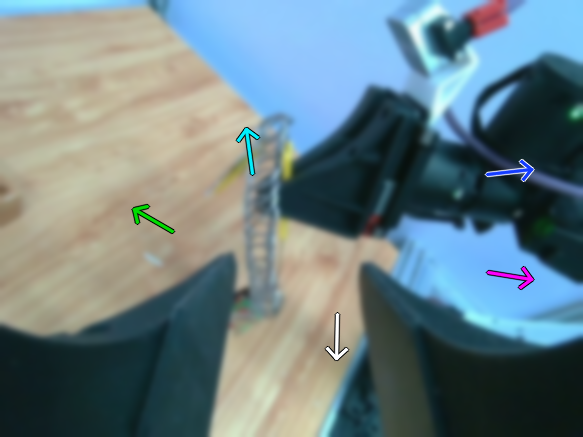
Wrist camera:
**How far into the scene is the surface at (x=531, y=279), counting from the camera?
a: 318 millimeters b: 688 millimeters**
b

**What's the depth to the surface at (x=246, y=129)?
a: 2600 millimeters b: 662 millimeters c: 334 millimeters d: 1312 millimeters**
b

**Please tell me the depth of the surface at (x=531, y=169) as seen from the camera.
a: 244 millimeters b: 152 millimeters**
a

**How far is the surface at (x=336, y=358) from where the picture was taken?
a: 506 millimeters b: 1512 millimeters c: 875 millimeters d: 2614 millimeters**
a

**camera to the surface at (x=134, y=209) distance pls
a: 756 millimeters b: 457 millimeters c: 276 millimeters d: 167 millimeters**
b

